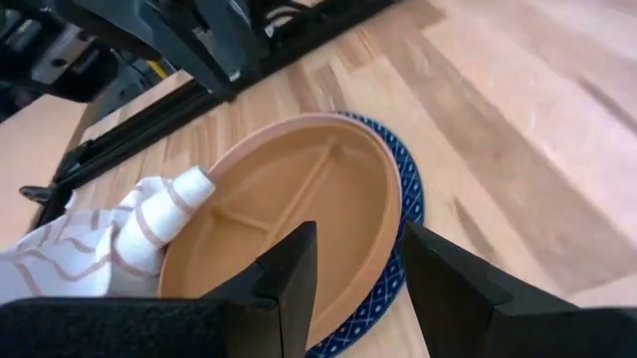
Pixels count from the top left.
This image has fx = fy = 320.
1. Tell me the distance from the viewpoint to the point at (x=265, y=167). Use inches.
It's about 11.2 in away.
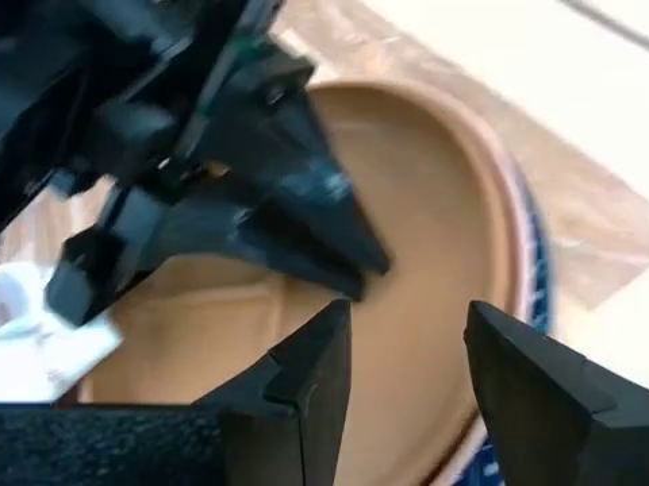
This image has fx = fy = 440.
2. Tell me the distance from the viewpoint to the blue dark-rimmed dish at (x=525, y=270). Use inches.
It's about 4.7 in away.
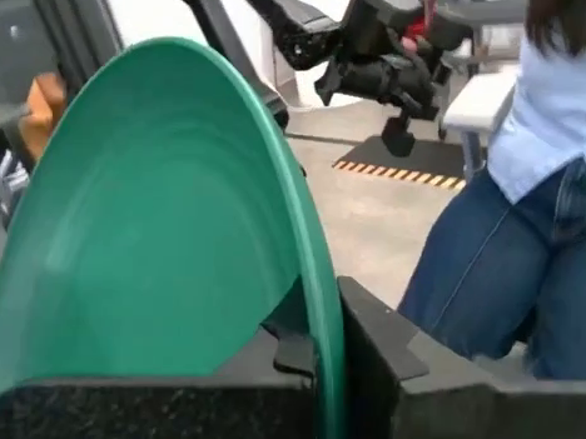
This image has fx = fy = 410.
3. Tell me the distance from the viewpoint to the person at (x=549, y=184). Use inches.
It's about 25.5 in away.
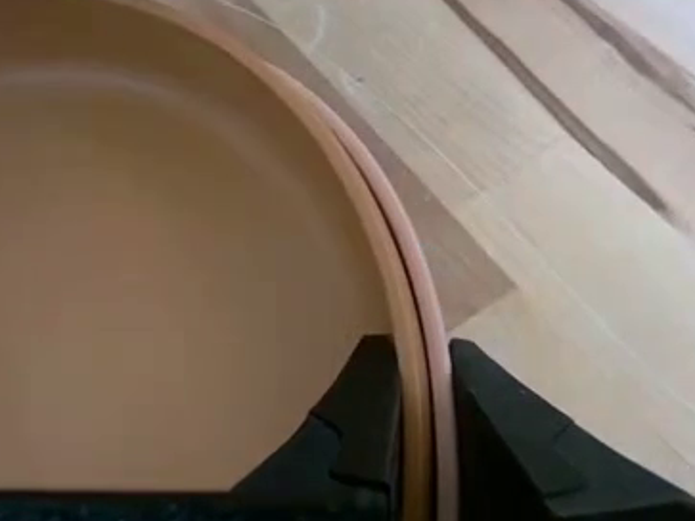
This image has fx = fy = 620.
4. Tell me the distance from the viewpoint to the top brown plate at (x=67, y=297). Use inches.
It's about 5.4 in away.
